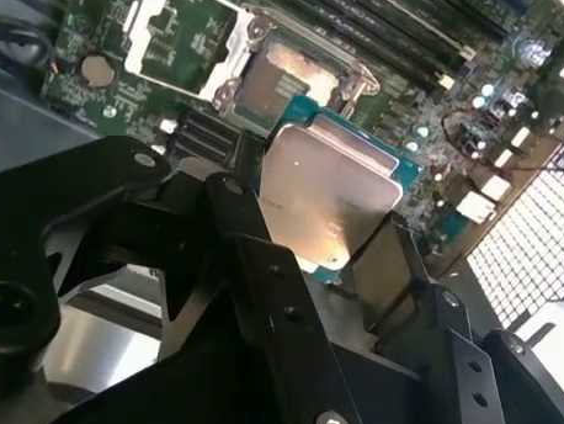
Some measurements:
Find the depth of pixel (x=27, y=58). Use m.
Approximately 0.336 metres

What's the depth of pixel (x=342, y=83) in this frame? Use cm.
Approximately 31.7 centimetres

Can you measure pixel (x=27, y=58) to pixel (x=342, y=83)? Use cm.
Approximately 21.4 centimetres

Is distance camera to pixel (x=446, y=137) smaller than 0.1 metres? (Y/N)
N

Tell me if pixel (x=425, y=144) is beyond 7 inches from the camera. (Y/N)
Y

